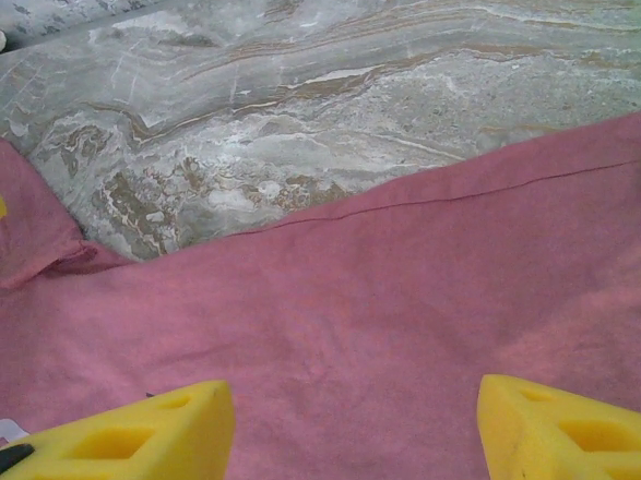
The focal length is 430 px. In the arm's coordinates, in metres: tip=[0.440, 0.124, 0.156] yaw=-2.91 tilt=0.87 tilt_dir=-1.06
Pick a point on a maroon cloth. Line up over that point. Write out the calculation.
Maroon cloth: at (537, 259)
Going straight down, the gripper lands at: (441, 402)
Error right in the image ≈ 0.056 m
Error up in the image ≈ 0.068 m
Image right, in the arm's axes = (cos(yaw), sin(yaw)) = (cos(-2.91), sin(-2.91)) = (-0.973, -0.230)
Image up, in the arm's axes = (-sin(yaw), cos(yaw)) = (0.230, -0.973)
Move = error right × image right + error up × image up = 0.056 × (-0.973, -0.230) + 0.068 × (0.230, -0.973) = (-0.039, -0.079) m
Goal = tip + move = (0.440, 0.124) + (-0.039, -0.079) = (0.401, 0.045) m
Length of the move = √((-0.039)² + (-0.079)²) = 0.088 m
Lined up to begin with (within 0.02 m)? 0.088 ≥ 0.02, so no
